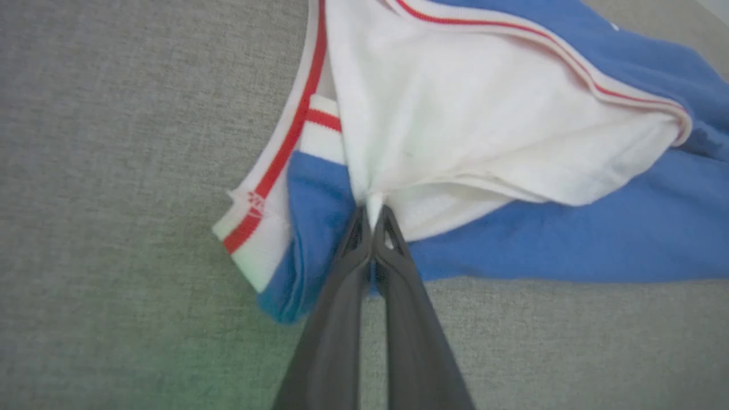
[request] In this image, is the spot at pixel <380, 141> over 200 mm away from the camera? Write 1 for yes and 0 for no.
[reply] 0
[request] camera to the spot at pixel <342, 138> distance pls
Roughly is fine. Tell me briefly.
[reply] Around 109 mm.
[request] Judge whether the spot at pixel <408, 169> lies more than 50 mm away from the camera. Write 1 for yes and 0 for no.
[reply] 1
